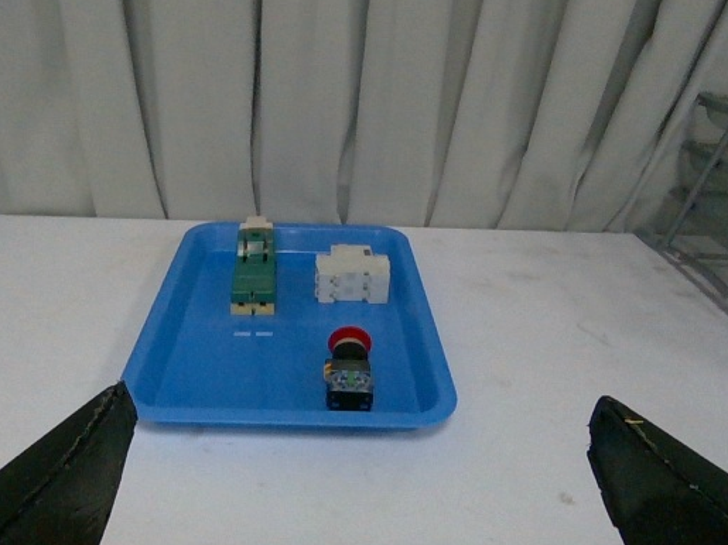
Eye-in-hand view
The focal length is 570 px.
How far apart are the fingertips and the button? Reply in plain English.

0.359 m from the fingertips.

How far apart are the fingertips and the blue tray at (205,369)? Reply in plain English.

0.415 m from the fingertips.

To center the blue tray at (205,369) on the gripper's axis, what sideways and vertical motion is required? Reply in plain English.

Move the gripper 0.094 m left and 0.256 m down.

